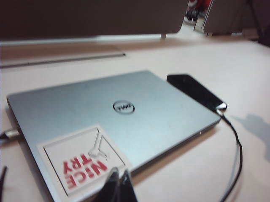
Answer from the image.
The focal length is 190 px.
- How far from the camera would you say point (62, 102) is?
A. 33.2 centimeters
B. 20.2 centimeters
- A
- How far does the camera sit from point (211, 66)?
A. 16.9 centimeters
B. 34.3 centimeters
C. 69.7 centimeters
- C
- How far from the camera would you say the red NICE TRY sticker seen at (82, 160) is?
A. 14.5 centimeters
B. 24.4 centimeters
- B
- Can you tell how far point (3, 76) is from the camera?
A. 40.2 centimeters
B. 74.2 centimeters
C. 137.1 centimeters
D. 253.1 centimeters
- A
- Can you measure point (62, 102) to the red NICE TRY sticker seen at (82, 160)?
A. 6.6 centimeters
B. 25.4 centimeters
C. 3.3 centimeters
D. 12.9 centimeters
- D
- Less than 40 centimeters between the lens and point (99, 177)?
A. Yes
B. No
- A
